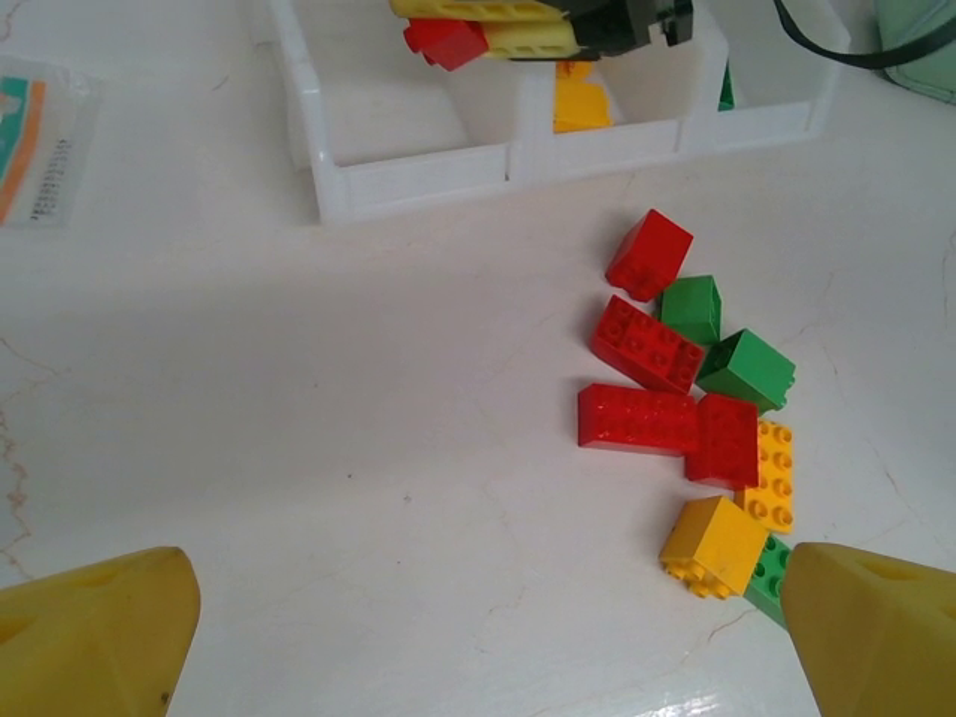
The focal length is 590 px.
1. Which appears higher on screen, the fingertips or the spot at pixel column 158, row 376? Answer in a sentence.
In the picture, the spot at pixel column 158, row 376 appears higher than the fingertips.
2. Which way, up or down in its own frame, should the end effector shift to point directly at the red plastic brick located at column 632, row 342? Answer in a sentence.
In gripper coordinates, pointing straight at the red plastic brick located at column 632, row 342 requires the gripper to move down.
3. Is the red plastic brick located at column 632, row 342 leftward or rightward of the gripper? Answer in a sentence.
The side of the gripper that the red plastic brick located at column 632, row 342 is on is the right.
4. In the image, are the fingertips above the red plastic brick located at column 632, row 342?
No.
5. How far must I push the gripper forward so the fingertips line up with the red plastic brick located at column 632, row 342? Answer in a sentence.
The red plastic brick located at column 632, row 342 lies ahead of the gripper tips, along the gripper axis, by 23 centimeters.
